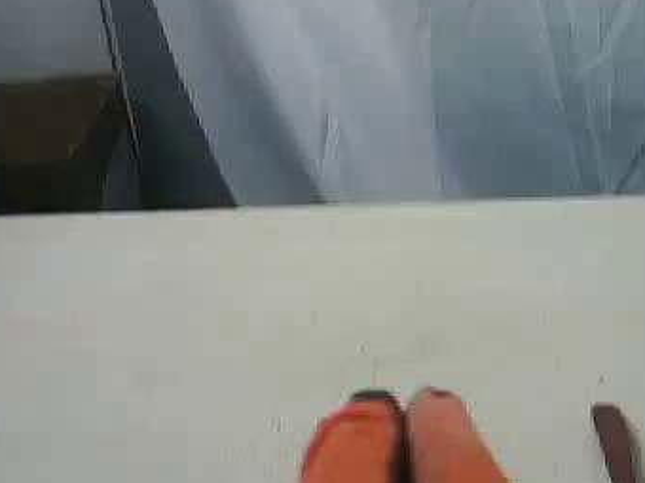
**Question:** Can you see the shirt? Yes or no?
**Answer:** No.

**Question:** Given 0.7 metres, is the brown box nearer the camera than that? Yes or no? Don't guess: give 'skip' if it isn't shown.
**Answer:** No.

